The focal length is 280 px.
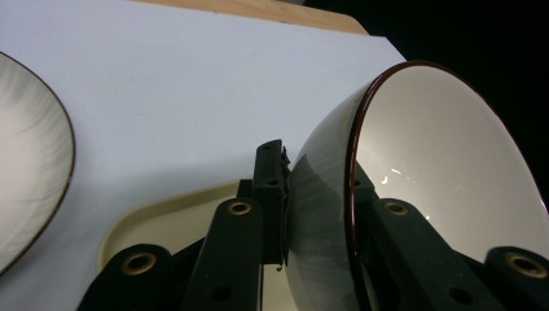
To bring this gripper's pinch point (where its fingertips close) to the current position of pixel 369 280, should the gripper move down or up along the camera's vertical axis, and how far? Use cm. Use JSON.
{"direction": "down", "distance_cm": 2.7}

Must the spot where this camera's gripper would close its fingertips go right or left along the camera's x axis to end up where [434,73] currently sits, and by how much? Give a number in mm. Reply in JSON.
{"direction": "right", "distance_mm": 56}

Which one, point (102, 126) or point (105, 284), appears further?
point (102, 126)

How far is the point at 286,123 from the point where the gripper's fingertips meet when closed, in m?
0.190

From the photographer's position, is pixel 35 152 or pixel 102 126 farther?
pixel 102 126

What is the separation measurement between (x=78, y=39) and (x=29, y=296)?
20.2 centimetres

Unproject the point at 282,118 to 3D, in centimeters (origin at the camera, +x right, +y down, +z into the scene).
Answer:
(0.9, -4.0, 30.0)

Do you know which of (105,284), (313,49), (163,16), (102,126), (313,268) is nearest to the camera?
(105,284)

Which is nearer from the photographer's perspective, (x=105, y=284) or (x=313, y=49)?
(x=105, y=284)

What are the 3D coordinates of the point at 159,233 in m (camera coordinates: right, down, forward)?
(-0.073, 0.049, 0.177)

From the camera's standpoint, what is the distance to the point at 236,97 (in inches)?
11.25

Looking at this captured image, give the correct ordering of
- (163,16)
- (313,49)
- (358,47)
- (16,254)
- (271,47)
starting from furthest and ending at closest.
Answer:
1. (358,47)
2. (313,49)
3. (271,47)
4. (163,16)
5. (16,254)

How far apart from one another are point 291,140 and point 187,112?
0.105 metres

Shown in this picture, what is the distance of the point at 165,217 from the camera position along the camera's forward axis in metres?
0.184

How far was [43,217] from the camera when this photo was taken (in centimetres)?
13.5

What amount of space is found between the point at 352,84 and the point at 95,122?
1.093 ft

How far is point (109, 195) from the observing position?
181 millimetres

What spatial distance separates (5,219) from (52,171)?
0.098 feet

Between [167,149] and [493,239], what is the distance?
22.1cm

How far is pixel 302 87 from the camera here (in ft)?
1.150

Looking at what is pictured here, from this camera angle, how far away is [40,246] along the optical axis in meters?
0.150

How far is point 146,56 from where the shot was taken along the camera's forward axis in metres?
0.263

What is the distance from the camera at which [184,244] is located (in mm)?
181

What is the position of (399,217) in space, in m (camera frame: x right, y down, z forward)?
(0.030, 0.015, 0.067)

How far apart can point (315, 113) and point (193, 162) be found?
166 mm

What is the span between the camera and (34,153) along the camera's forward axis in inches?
6.42

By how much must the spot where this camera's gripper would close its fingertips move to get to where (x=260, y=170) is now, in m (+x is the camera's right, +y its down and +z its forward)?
(-0.014, 0.003, -0.021)
